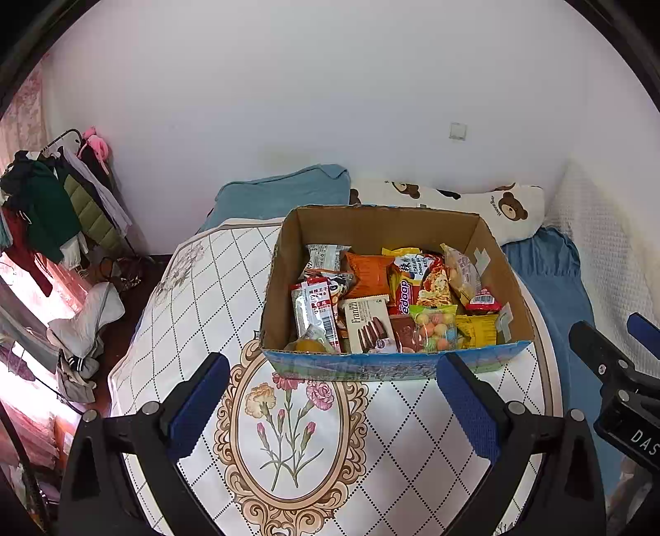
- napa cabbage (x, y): no napa cabbage in view
